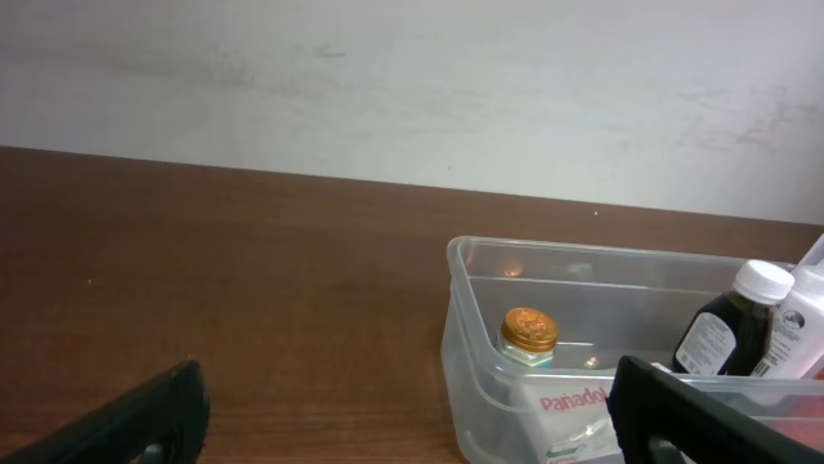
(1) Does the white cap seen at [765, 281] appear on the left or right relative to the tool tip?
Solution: right
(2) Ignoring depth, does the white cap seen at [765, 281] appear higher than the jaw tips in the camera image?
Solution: yes
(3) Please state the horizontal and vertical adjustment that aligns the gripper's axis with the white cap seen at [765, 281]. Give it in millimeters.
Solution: 252 millimetres to the right and 89 millimetres down
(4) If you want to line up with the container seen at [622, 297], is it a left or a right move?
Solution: right
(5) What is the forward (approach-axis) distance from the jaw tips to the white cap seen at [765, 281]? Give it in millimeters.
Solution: around 180 millimetres
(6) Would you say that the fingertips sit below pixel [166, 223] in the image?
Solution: yes
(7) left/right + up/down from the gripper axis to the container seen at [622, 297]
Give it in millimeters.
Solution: 176 millimetres to the right and 130 millimetres down
